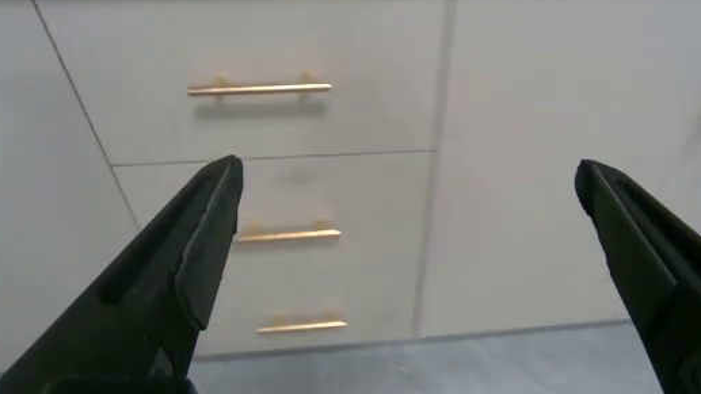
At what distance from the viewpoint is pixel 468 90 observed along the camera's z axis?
1.662 feet

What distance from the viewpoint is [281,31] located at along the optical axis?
455 millimetres

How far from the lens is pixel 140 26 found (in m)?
0.447

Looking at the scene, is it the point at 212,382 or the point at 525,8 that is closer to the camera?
the point at 525,8

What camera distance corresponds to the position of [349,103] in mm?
513

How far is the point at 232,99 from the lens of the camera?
19.88 inches

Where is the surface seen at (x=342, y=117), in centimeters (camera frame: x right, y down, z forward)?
(-0.9, -9.5, 52.5)

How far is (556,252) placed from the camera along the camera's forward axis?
0.708 m

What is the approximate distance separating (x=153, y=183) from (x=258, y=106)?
0.181 metres

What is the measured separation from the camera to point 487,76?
0.496m

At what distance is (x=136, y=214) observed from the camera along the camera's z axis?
61.4 cm

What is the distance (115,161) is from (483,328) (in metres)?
0.678

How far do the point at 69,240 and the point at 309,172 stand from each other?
0.358 m

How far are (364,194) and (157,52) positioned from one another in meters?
0.297

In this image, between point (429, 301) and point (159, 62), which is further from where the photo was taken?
point (429, 301)

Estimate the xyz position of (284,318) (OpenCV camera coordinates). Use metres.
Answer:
(-0.114, 0.211, 0.784)

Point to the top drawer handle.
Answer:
(258, 87)

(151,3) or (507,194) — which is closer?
(151,3)
